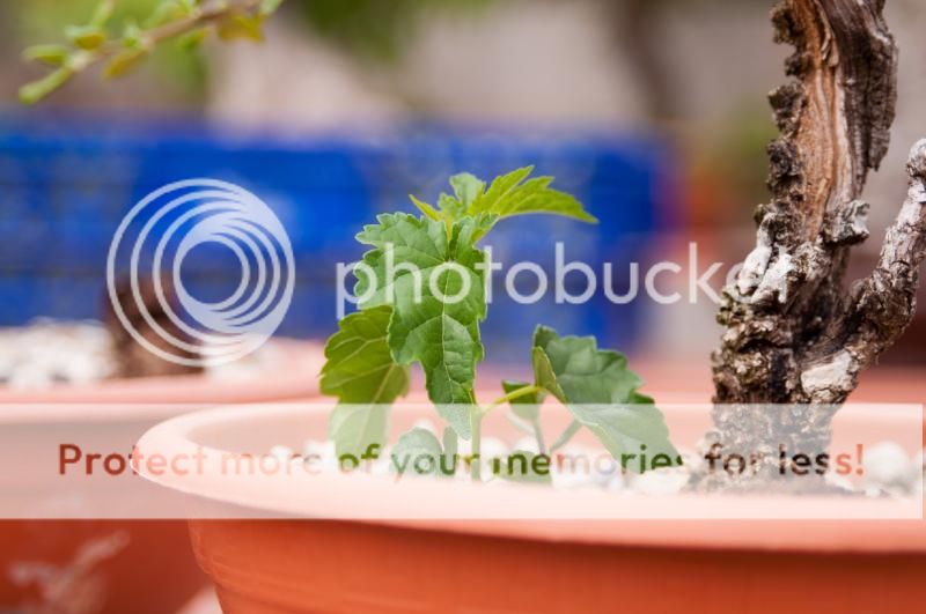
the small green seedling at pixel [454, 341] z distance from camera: 37.8 cm
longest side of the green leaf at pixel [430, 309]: 5.4 cm
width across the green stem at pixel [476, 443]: 0.2 cm
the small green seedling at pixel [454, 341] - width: 7.9 cm
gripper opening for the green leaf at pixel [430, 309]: 2.8 cm
